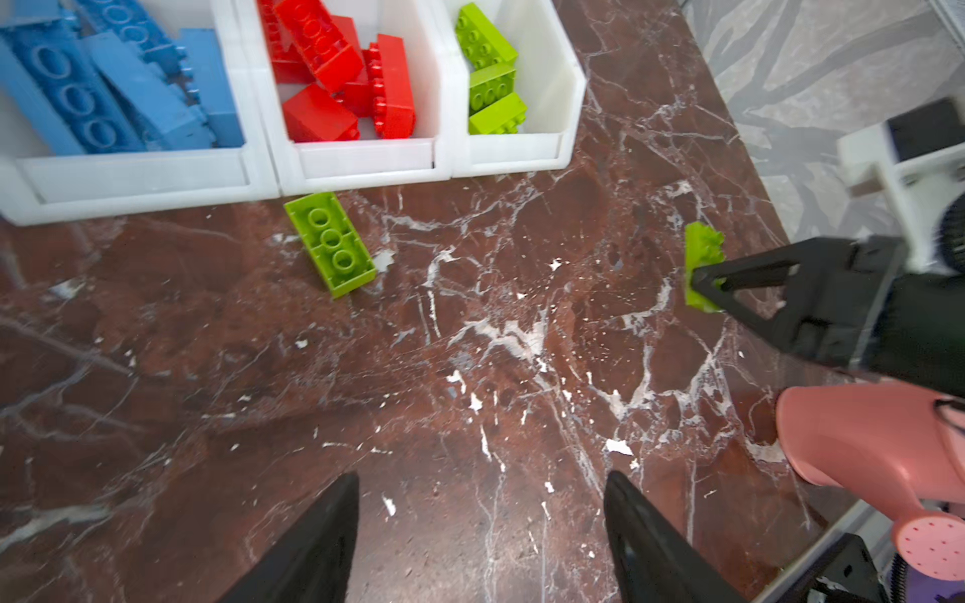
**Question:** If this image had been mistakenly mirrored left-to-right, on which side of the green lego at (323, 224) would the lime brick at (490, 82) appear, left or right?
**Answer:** Left.

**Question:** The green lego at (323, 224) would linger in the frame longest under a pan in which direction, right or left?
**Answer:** Left.

